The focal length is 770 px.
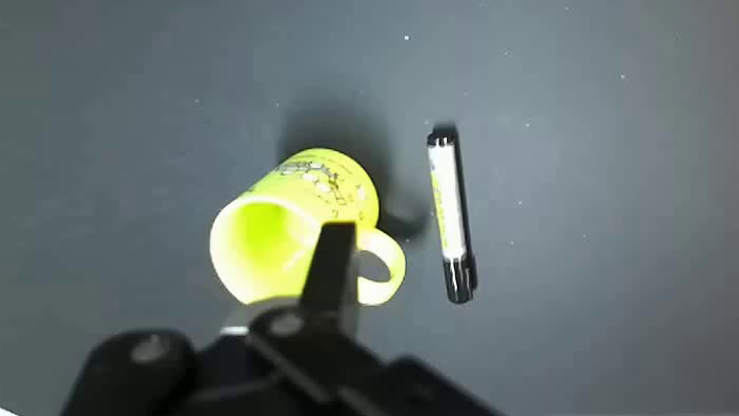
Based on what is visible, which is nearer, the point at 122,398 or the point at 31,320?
the point at 122,398

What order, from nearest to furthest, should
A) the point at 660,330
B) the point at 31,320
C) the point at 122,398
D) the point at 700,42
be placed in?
the point at 122,398 → the point at 700,42 → the point at 660,330 → the point at 31,320

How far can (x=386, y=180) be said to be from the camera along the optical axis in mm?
559

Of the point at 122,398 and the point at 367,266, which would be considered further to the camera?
the point at 367,266

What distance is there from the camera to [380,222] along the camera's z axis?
1.885 ft

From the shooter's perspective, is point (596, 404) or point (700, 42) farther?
point (596, 404)

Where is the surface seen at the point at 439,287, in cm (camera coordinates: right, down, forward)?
(5.3, 5.9, 58.1)

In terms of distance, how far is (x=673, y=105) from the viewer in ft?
1.553

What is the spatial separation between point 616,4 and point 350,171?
214 mm

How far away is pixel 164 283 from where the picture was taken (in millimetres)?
663

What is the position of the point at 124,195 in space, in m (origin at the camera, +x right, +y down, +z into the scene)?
(-0.196, -0.011, 0.639)

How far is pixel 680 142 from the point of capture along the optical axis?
48.1 centimetres

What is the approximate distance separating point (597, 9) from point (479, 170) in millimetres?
135

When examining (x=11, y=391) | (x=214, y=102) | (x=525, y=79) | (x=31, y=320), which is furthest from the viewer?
(x=11, y=391)

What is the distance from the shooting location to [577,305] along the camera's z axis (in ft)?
1.807

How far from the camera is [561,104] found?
1.627 ft

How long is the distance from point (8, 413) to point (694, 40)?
710 millimetres

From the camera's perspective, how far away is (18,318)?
2.409ft

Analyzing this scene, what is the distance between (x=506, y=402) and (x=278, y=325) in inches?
20.43

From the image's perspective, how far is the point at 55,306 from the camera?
713mm

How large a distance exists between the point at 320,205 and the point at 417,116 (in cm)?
9.2

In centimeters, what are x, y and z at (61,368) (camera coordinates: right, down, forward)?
(-28.1, 14.6, 74.3)

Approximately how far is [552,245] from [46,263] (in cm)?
43.7
